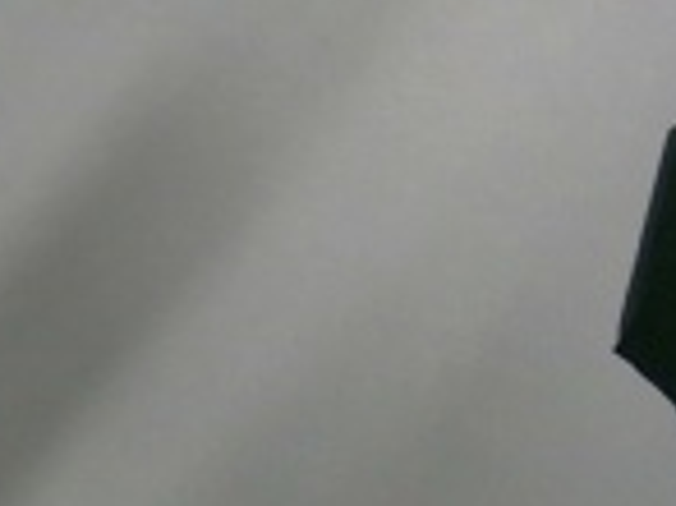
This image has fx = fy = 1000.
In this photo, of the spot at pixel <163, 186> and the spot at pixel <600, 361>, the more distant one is the spot at pixel <600, 361>.
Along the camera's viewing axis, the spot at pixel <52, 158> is 6.3 in out.
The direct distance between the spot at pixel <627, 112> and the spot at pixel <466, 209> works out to 1.2 in.
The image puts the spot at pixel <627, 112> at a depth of 7.2 in.
